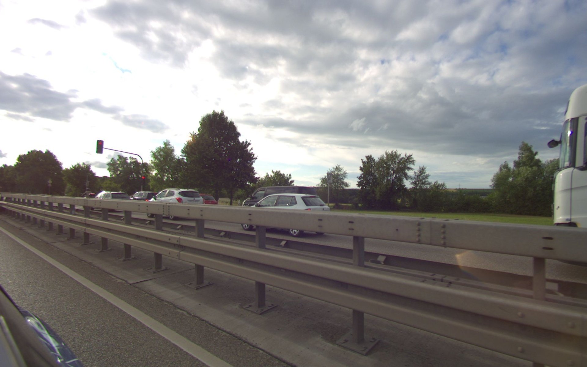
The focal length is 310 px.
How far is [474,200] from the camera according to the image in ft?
222

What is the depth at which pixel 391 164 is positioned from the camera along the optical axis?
244 ft

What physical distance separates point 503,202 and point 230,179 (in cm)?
5803

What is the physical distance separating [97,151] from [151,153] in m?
9.14

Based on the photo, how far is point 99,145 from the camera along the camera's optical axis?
103 feet

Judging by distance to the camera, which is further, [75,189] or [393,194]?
[393,194]

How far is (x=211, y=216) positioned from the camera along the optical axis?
68.7ft

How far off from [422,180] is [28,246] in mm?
74765

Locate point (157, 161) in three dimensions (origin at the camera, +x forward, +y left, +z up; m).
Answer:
(39.05, 16.82, 2.59)

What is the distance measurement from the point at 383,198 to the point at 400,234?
206ft

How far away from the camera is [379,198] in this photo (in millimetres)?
72618

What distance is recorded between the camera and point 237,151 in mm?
40111

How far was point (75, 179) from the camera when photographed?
57792 millimetres

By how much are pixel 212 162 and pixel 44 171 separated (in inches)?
2742

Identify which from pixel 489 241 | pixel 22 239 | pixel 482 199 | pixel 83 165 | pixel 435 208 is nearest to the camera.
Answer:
pixel 22 239

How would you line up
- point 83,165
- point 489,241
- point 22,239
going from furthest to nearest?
point 83,165 > point 489,241 > point 22,239

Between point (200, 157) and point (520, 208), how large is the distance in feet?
205

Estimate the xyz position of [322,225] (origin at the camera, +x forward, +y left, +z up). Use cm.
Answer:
(1035, -113, -141)

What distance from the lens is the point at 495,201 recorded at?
65127mm

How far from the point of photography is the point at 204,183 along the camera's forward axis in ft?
122

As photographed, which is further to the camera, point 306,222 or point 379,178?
point 379,178

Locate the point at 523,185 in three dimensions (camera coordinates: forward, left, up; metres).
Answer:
(59.49, -45.78, -0.50)

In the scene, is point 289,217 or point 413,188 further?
point 413,188
